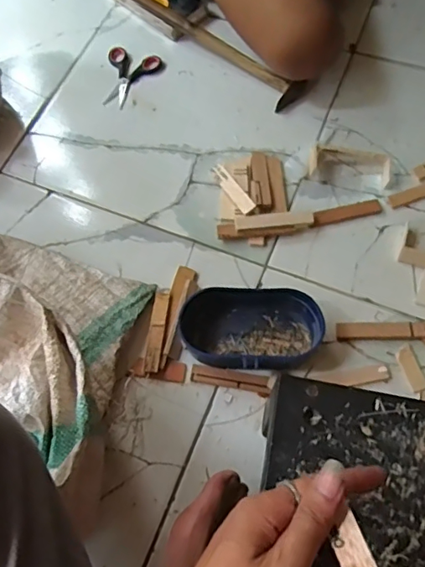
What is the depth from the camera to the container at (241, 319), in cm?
59.5
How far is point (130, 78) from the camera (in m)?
0.806
